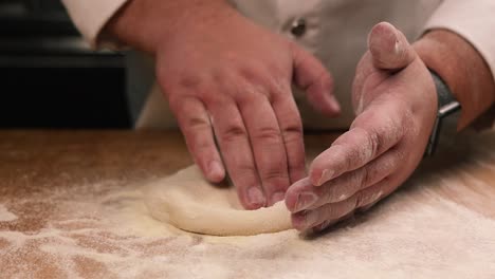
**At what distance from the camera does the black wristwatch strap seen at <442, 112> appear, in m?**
around 0.691 m

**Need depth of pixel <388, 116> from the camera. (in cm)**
around 61.4 cm

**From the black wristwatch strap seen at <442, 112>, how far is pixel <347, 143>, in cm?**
around 13.4 cm

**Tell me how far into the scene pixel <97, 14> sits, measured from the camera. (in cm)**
around 77.2 cm

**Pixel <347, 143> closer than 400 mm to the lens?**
no

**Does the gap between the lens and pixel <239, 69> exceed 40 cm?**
yes

